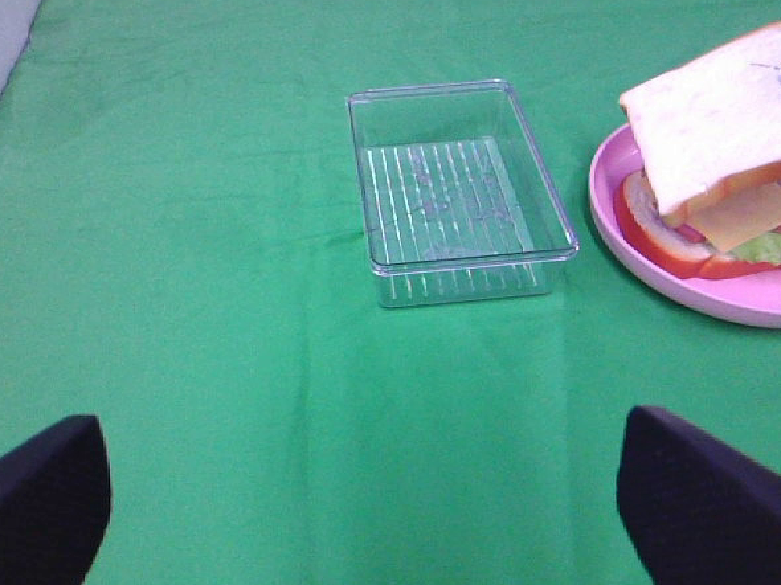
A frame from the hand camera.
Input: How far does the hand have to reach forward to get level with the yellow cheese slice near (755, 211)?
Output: 341 mm
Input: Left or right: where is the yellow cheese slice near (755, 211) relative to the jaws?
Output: right
